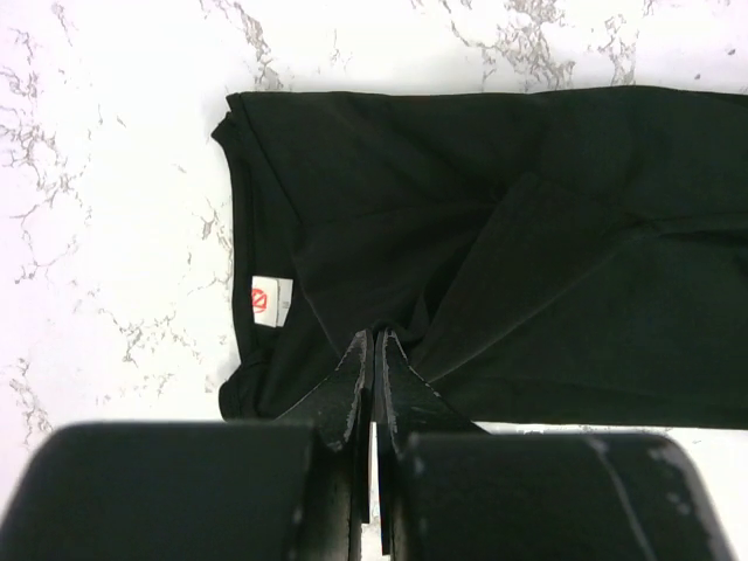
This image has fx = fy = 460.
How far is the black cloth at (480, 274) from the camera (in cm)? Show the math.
Actual size ≈ 19.3 cm
Edges: (480, 95), (480, 418)
Size in pixels = 418 - 95 = 323 px
Depth = focal length × actual size / size in pixels = 460 × 19.3 / 323 = 27.5 cm
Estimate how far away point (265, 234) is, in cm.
27.9
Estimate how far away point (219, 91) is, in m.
0.274
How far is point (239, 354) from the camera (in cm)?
29.1
